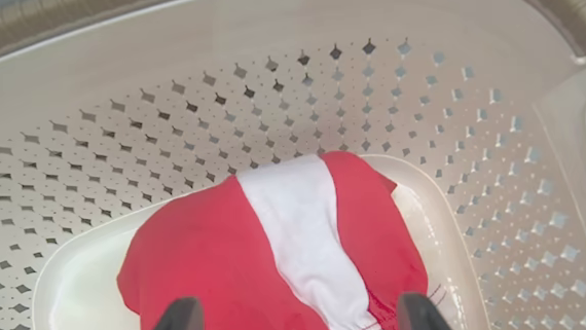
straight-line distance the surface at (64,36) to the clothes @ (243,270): 4 in
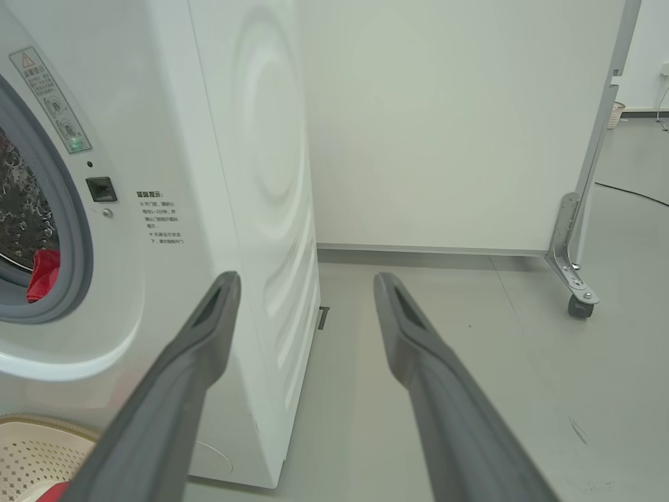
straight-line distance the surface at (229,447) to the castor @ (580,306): 31 in
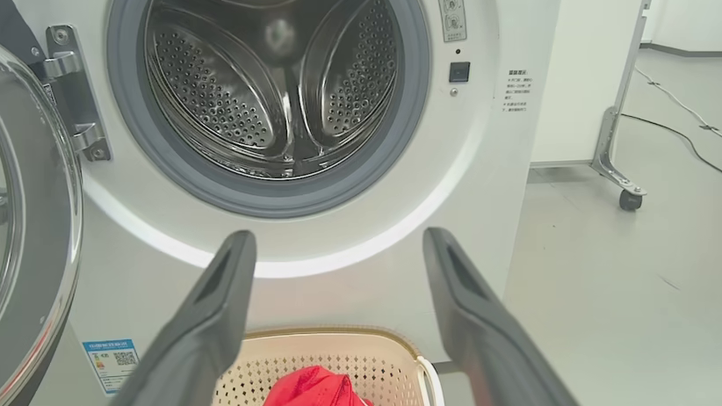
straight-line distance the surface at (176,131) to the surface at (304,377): 13 in
